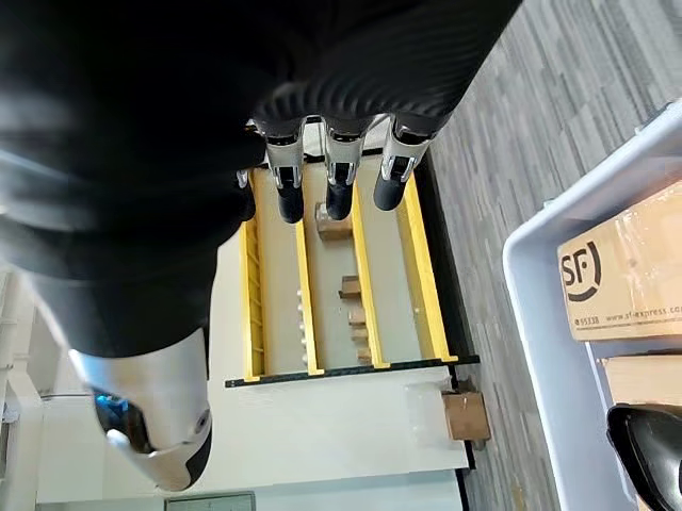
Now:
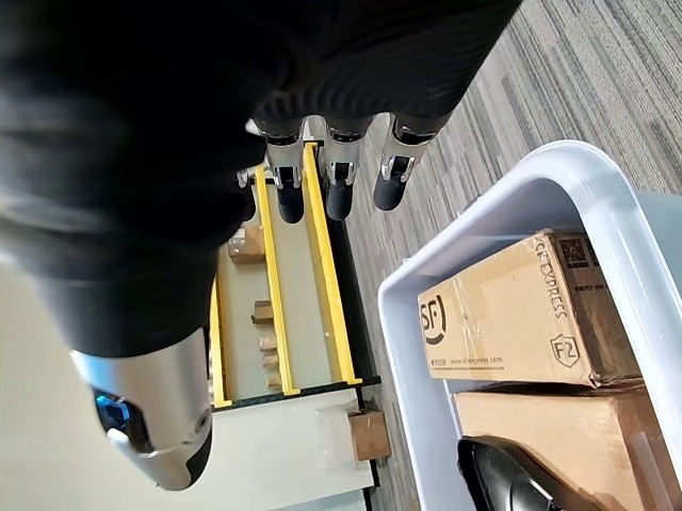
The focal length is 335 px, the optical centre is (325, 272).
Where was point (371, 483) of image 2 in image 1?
[465, 465]
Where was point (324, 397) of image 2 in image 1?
[415, 373]
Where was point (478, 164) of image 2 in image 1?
[621, 99]
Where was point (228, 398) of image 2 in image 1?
[320, 367]
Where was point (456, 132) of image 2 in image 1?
[589, 64]
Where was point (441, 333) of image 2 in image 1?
[593, 287]
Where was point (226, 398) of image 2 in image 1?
[318, 367]
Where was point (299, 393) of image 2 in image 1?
[389, 367]
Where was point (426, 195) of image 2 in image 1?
[547, 145]
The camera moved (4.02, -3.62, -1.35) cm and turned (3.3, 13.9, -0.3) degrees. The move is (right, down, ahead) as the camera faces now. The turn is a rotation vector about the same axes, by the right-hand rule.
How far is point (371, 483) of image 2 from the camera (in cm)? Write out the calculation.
Match in image 1: (465, 465)
Lens distortion: small
With the camera's turn undone = (465, 465) rotated by (-3.3, -13.9, 0.3) degrees = (379, 478)
Disparity in x = 379 − 371 = 8 px, too small to triangulate
Depth by eye ≈ 179.0 cm
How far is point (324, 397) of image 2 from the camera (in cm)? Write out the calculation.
Match in image 1: (415, 373)
Lens distortion: small
With the camera's turn undone = (415, 373) rotated by (-3.3, -13.9, 0.3) degrees = (332, 391)
Disparity in x = 332 − 324 = 8 px, too small to triangulate
Depth by eye ≈ 188.6 cm
